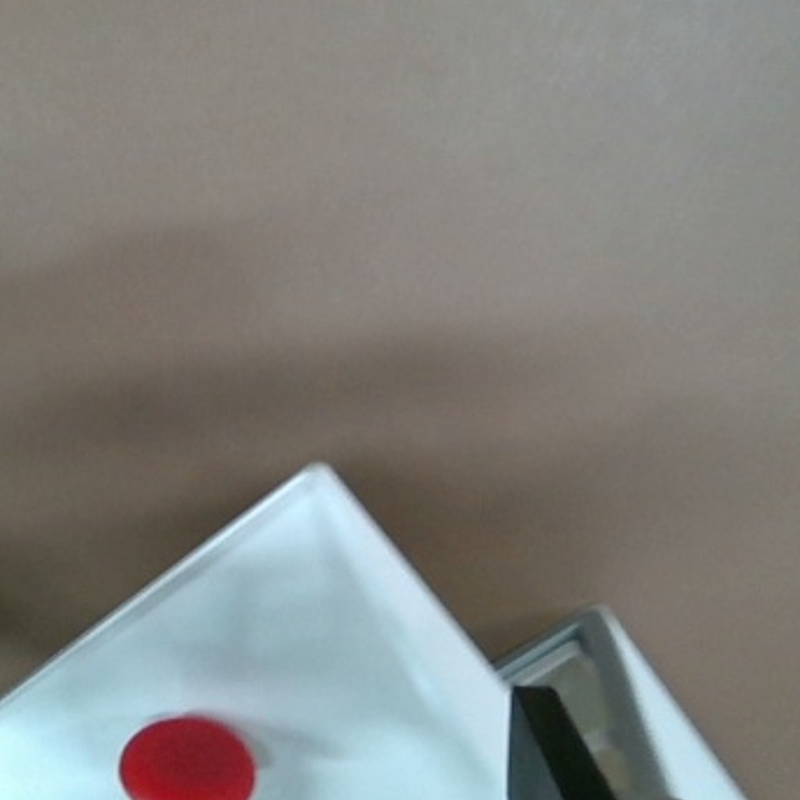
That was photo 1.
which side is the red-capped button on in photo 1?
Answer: left
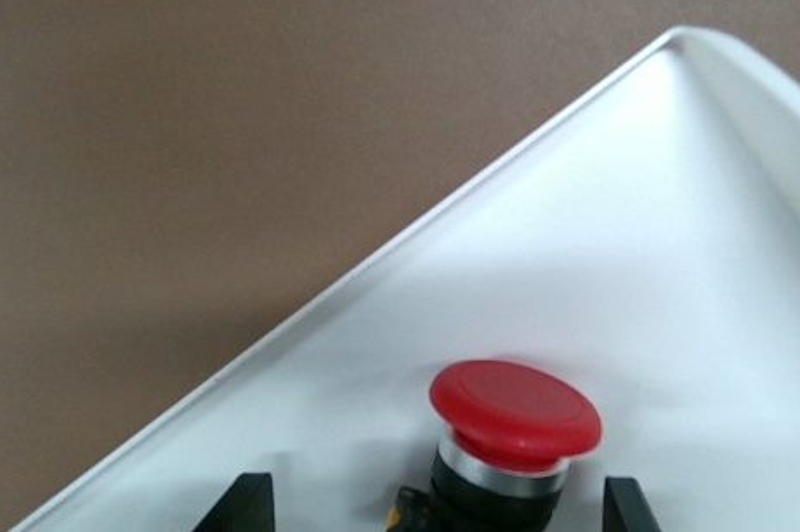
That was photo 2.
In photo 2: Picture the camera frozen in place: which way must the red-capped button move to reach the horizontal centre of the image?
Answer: left
